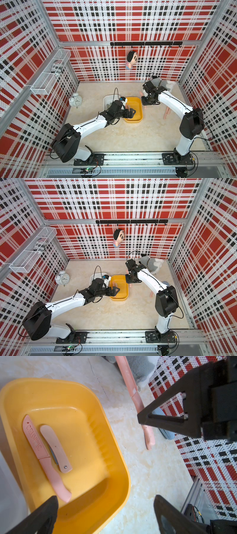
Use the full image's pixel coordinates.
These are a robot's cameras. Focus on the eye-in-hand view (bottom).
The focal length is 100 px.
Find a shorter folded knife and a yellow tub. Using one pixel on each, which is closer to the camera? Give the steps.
Shorter folded knife: at (55, 446), depth ≈ 20.1 cm
Yellow tub: at (100, 451), depth ≈ 25.2 cm
Depths: 20.1 < 25.2
Answer: shorter folded knife
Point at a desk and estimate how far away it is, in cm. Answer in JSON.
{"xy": [138, 476], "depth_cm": 30.8}
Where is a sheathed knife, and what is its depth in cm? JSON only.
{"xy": [35, 442], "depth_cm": 18.7}
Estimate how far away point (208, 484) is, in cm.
51.5
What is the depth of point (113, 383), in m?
0.38
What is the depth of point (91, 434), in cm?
25.8
